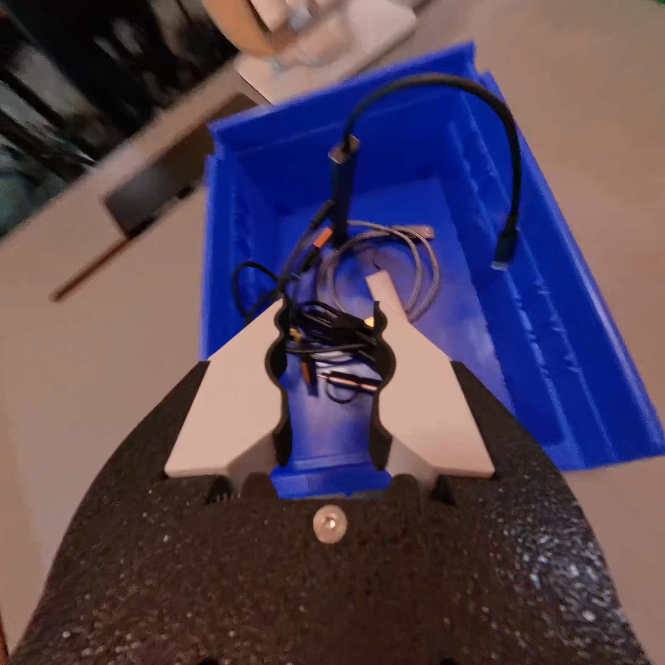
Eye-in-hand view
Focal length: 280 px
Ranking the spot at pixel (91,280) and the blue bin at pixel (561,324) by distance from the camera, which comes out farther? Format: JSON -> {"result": "spot at pixel (91,280)"}
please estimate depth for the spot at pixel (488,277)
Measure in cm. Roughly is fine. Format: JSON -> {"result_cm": 22}
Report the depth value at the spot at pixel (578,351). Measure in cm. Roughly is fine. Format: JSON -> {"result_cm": 15}
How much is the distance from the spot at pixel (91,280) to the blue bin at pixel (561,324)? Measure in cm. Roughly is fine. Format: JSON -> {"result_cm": 48}
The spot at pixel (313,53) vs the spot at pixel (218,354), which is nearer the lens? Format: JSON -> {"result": "spot at pixel (218,354)"}
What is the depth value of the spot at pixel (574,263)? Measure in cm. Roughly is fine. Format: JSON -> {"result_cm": 14}
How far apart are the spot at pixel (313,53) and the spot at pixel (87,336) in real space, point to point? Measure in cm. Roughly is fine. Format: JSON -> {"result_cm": 47}
